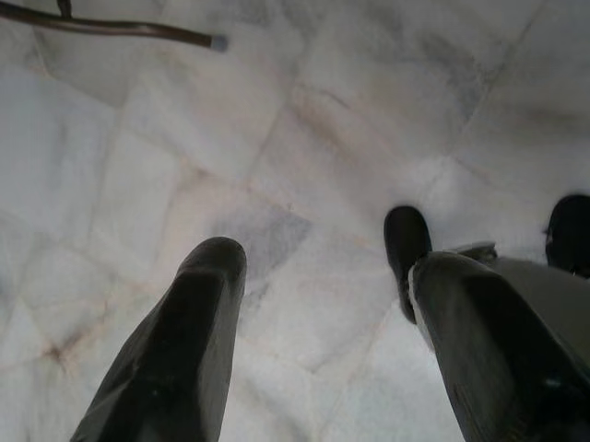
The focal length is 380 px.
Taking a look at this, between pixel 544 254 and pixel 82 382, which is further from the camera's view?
pixel 82 382

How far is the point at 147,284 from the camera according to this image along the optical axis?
727mm

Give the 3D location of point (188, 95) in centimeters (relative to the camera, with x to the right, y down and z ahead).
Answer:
(-19.7, -22.8, 68.0)

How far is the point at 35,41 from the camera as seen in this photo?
2.521 feet

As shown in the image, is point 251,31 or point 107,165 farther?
point 107,165

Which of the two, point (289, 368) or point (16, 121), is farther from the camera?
point (16, 121)

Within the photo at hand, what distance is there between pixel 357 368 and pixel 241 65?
0.572 metres

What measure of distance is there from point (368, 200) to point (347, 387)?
1.100 feet

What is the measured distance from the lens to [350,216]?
64.2cm

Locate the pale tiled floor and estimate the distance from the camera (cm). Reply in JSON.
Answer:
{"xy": [304, 137], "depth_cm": 64.7}

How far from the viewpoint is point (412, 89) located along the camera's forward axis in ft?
2.014

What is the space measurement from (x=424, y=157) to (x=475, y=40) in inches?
7.92

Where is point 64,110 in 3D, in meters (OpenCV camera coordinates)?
(-0.468, -0.221, 0.752)

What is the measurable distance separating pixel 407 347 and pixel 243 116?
492 millimetres

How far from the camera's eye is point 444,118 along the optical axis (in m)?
0.604

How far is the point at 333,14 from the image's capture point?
629 millimetres

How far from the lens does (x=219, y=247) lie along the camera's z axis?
3.70 inches

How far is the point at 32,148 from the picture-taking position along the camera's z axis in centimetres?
77.6
